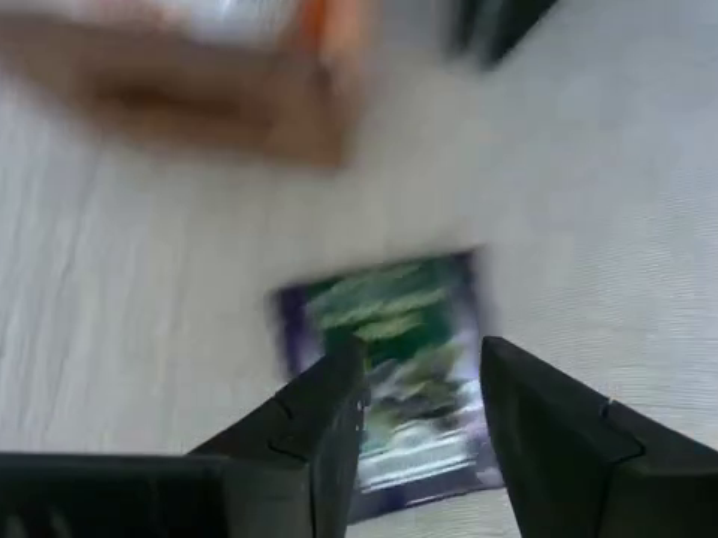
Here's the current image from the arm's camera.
### Roughly how far is the spot at (536, 334) from the spot at (208, 85) in the actual scene in cm?
14.2 centimetres

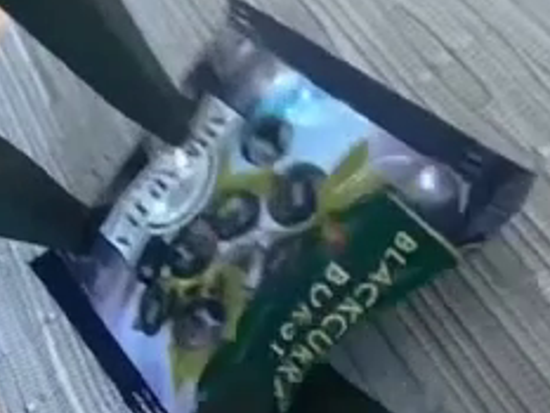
### Roughly how far is the spot at (277, 62) from the spot at (93, 388) in the actual scene in cm?
6.2 centimetres

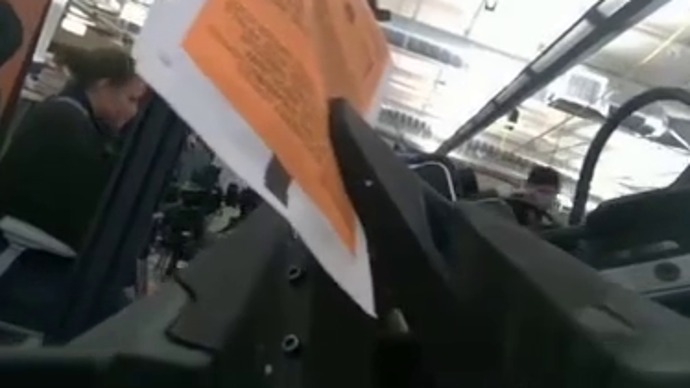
### Roughly how far is the spot at (596, 76) from the spot at (689, 41) in the actual scene in cm?
91.9 centimetres

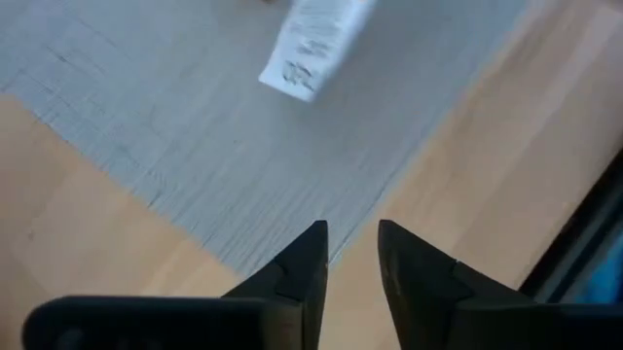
### Roughly how far is the spot at (545, 101) from the spot at (194, 183) in the actual scene in cm?
25.9 centimetres

